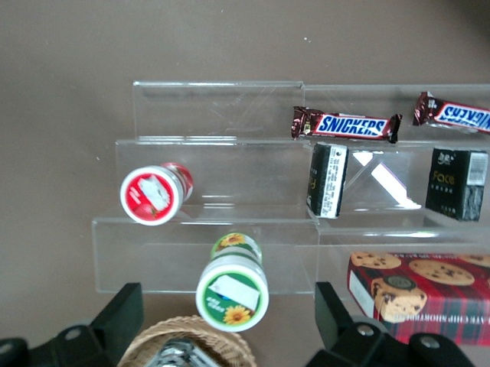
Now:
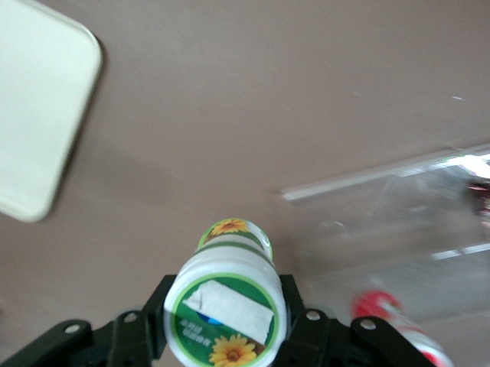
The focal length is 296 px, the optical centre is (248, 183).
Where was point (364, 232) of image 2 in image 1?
[200, 136]
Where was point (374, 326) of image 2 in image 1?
on the gripper
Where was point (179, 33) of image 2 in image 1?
out of view
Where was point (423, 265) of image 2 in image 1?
[247, 181]
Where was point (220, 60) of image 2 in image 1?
out of view
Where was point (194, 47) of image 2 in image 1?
out of view
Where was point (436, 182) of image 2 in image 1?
[271, 105]
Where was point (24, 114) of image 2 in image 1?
out of view
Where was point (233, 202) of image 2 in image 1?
[89, 76]
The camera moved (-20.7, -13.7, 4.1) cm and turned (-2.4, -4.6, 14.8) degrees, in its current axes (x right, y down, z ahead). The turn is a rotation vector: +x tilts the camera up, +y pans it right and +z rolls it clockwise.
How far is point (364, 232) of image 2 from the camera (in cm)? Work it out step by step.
Same point in image 1: (200, 136)
Lens distortion: small
Corrected for the turn = (200, 136) rotated by (2.4, 4.6, -14.8) degrees = (212, 135)
Parallax in x = 212 - 364 = -152 px
Pixels from centre = 212 - 248 = -36 px
Depth = (focal length · move right - pixels from centre · move ahead) / parallax = (296 · (-20.7) - (-36) · 4.1) / (-152) = (-6127.2 - (-147.6)) / (-152) = -5979.6 / (-152) = 39.3 cm
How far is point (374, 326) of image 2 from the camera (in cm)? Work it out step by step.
Same point in image 1: it moves with the camera, so can't triangulate
Estimated depth ≈ 9.5 cm
